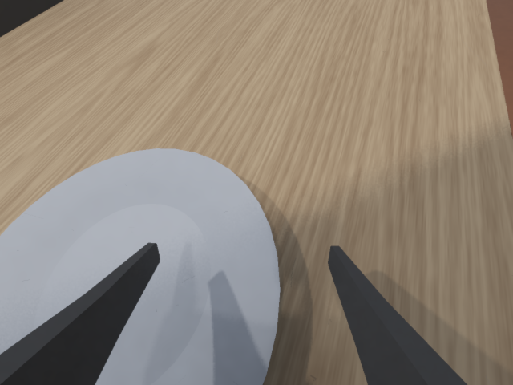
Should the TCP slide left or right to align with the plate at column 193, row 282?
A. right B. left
B

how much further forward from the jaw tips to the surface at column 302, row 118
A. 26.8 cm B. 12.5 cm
B

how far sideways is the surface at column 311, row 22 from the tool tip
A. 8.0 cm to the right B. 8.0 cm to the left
A

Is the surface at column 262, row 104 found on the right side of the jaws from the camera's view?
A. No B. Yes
B

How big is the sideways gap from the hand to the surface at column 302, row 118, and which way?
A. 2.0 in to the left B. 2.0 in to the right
B

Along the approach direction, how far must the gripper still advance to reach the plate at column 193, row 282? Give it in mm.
9 mm

